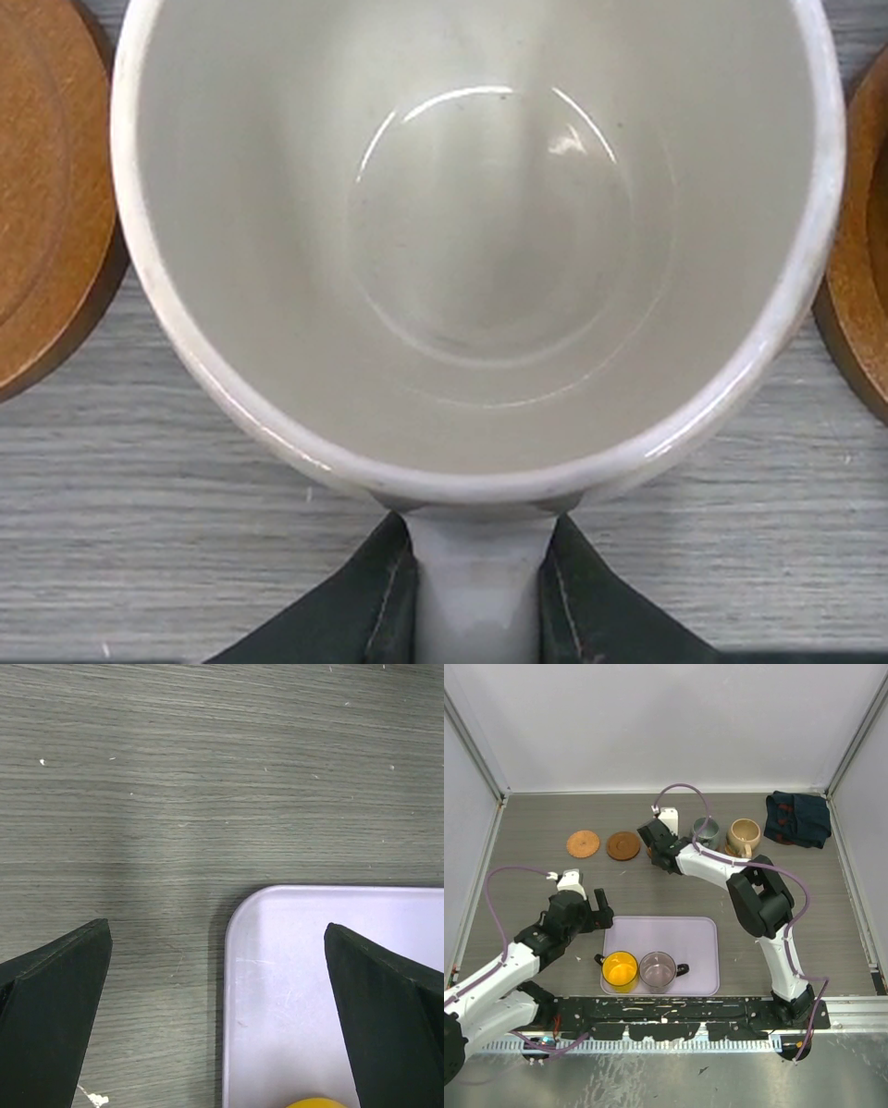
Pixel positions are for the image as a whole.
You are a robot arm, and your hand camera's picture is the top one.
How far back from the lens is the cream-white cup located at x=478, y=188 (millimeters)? It's about 163 mm away.
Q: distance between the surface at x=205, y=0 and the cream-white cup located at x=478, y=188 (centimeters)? The distance is about 6.3 cm.
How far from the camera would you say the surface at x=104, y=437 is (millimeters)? Its depth is about 193 mm.
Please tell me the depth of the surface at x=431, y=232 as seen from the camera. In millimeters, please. Somewhere near 163 mm.
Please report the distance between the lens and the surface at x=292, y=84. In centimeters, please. It's roughly 13.3 cm from the lens.
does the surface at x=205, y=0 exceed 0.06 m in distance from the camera Yes
